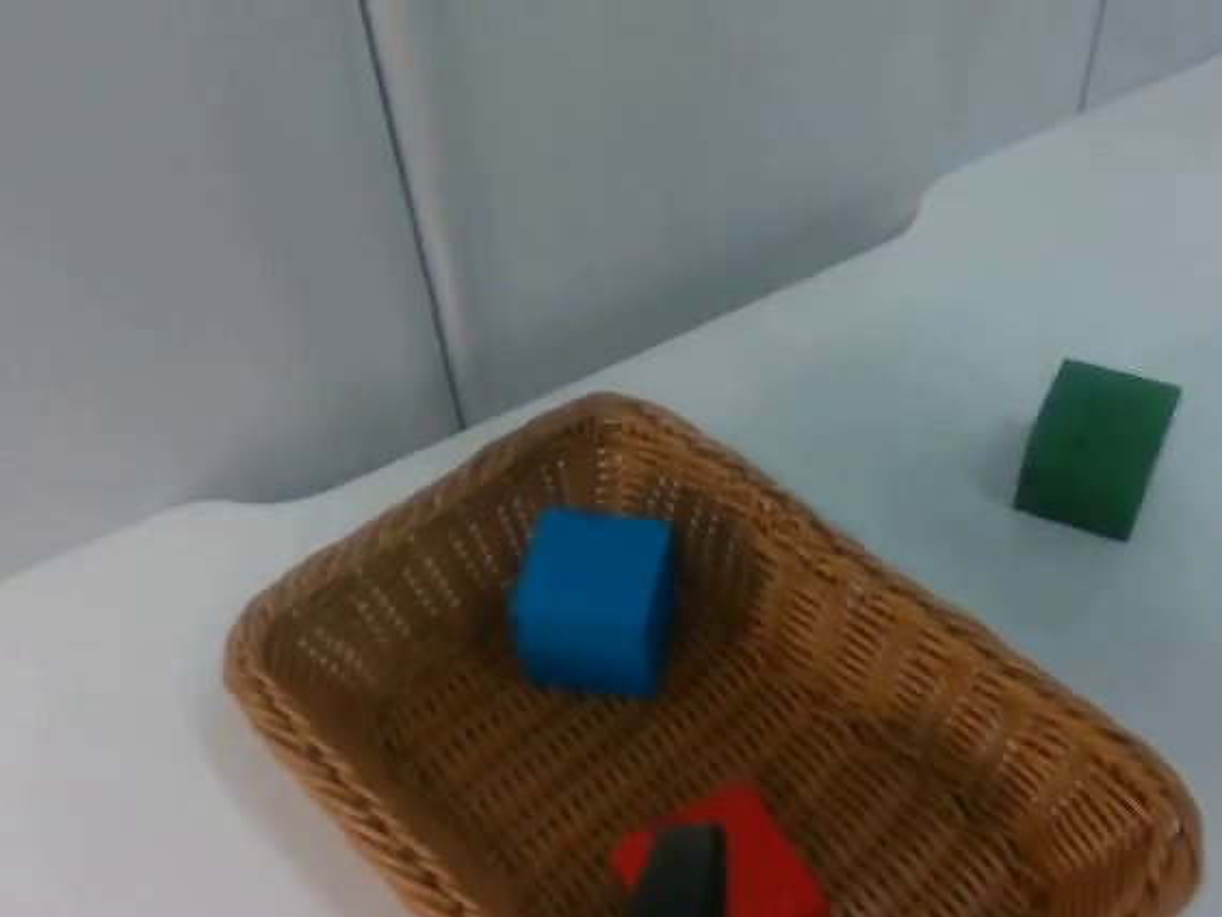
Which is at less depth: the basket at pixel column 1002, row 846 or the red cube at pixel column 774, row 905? The nearer one is the red cube.
